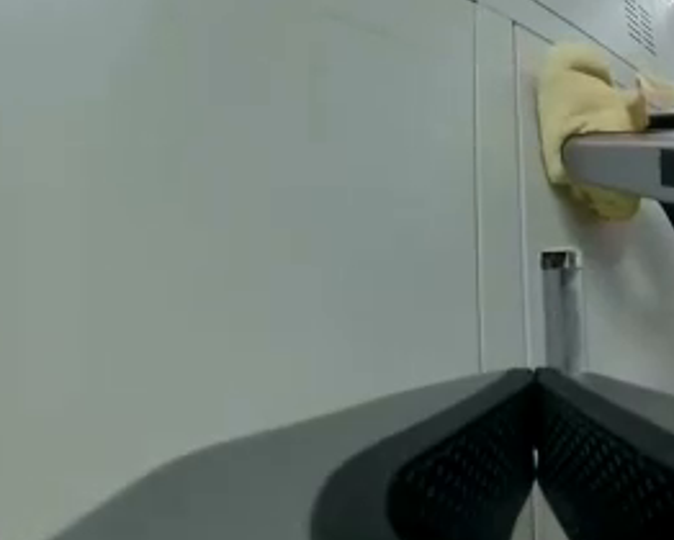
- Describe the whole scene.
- A large, pale grey-white panel fills most of the view, with thin vertical seams and a recessed handle toward the right. At the upper right, a grey arm-like part presses a crumpled yellow cloth against the surface. Dark gripper fingers with a textured pattern are at the bottom right.
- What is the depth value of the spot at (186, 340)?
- Approx. 14.0 centimetres.
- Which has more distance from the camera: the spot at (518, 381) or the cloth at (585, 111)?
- The cloth at (585, 111).
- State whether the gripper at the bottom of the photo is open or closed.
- The gripper looks closed, with its fingertips touching.
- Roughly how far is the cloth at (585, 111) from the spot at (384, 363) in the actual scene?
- Approx. 16.8 centimetres.
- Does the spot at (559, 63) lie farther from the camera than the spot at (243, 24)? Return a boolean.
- True
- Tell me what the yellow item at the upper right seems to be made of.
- It seems to be made of soft fabric, like a cleaning cloth.
